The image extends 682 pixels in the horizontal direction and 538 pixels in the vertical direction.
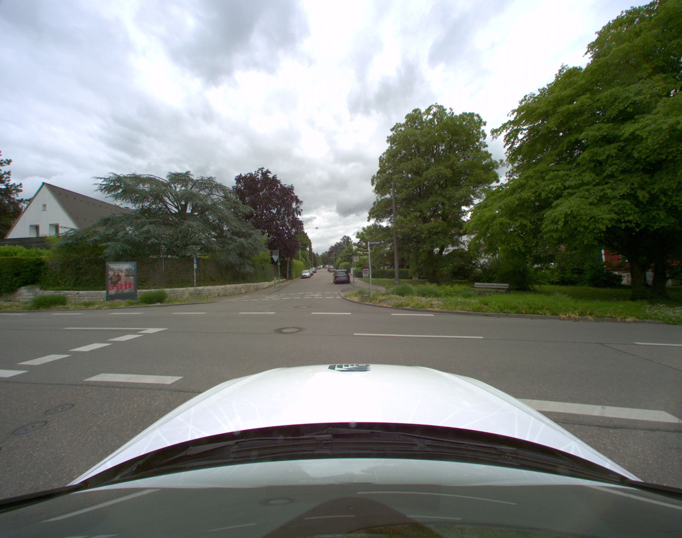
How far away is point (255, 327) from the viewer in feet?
23.8

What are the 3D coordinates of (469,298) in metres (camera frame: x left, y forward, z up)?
(-5.35, 11.06, -1.32)

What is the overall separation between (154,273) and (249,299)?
7.68 metres

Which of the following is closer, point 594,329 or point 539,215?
point 594,329

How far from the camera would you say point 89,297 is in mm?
16634

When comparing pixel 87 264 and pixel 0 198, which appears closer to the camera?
pixel 87 264

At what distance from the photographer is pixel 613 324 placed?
757 centimetres

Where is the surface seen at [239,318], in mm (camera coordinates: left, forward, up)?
(3758, 9033, -1774)

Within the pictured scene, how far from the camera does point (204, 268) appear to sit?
2113 cm

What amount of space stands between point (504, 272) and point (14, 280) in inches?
1392

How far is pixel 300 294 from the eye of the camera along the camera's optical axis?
1901cm

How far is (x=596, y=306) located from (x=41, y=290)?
2974 cm

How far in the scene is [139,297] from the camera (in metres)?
14.3

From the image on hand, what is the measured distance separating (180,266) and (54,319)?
1050 cm

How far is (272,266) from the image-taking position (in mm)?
37769

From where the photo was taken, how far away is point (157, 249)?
791 inches

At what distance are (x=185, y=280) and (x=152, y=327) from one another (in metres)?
14.0

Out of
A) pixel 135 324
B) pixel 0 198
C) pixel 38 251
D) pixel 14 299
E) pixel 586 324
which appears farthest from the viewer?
pixel 0 198

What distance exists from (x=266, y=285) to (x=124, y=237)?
540 inches

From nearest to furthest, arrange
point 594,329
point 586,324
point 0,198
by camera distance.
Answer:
point 594,329 → point 586,324 → point 0,198

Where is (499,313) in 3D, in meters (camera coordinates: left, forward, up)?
(-5.36, 8.90, -1.58)

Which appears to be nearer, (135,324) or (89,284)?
(135,324)

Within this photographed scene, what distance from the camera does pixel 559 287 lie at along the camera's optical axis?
74.6ft
